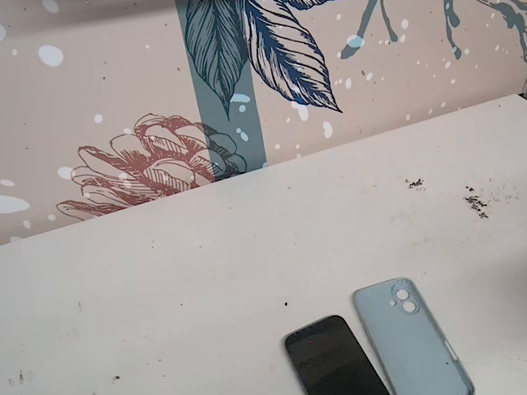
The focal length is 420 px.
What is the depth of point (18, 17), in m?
0.45
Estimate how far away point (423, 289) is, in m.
0.50
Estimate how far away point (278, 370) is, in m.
0.43
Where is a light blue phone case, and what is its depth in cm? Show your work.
Position in the image: (423, 369)
Opposite edges: (380, 361), (441, 332)
Span in the image = sqrt((441 - 380)^2 + (361 - 332)^2) = 68 px
Actual span: about 7.5 cm
Depth = focal length * actual span / span in the image = 420 * 7.5 / 68 = 46.3 cm
